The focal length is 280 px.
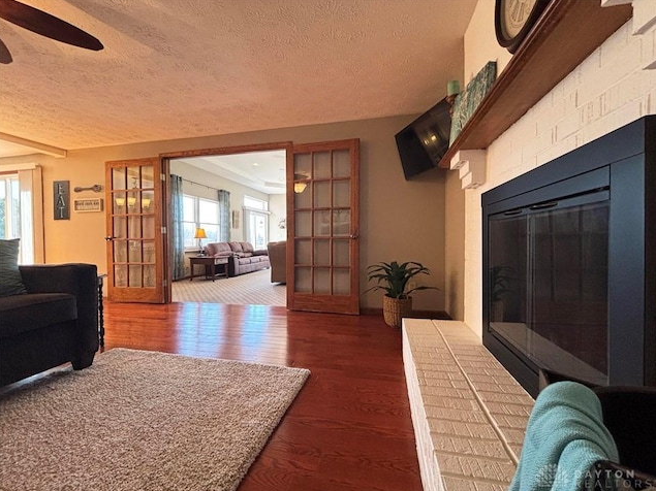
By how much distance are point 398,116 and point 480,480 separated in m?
3.24

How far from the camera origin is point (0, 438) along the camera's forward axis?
1.17 meters

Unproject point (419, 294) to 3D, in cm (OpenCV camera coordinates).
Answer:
(104, 55, 319)

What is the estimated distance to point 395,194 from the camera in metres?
3.21

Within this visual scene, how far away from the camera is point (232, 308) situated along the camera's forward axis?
3.45 meters

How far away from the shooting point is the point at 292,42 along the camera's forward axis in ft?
6.48

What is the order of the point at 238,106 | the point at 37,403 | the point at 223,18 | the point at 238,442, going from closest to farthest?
the point at 238,442 → the point at 37,403 → the point at 223,18 → the point at 238,106

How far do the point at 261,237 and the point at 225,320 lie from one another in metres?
7.55

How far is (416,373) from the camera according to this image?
119 cm

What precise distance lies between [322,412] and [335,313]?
189cm

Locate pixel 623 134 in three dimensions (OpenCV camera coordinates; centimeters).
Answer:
(67, -25, 64)

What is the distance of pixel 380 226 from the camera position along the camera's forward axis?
3.25 metres

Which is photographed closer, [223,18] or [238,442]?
[238,442]

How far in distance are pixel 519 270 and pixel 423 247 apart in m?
1.97

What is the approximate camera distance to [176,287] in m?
5.24

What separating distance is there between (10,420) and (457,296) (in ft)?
9.76

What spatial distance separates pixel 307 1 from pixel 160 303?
3728 millimetres

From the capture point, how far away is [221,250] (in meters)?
6.44

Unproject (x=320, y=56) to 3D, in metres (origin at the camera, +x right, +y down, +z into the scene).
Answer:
(-0.05, -1.42, 2.12)

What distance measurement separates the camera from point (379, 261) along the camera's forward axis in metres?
3.26

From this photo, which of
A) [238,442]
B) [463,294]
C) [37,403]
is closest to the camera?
[238,442]

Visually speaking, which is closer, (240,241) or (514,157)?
(514,157)

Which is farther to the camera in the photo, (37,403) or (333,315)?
(333,315)
